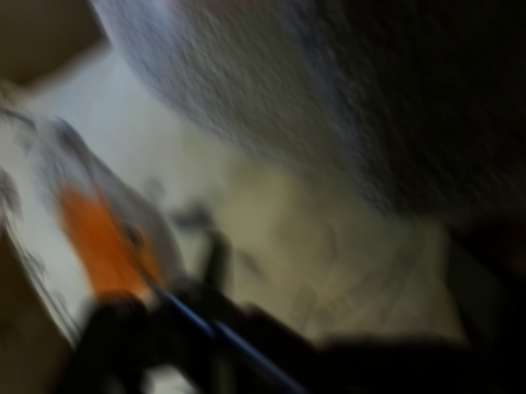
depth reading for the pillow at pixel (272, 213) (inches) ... 7
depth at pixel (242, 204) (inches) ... 7
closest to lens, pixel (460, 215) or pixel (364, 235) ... pixel (460, 215)
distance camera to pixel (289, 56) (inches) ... 6
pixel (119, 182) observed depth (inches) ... 8
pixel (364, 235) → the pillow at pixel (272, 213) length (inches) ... 2
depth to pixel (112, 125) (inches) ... 8
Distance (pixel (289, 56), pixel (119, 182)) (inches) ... 5
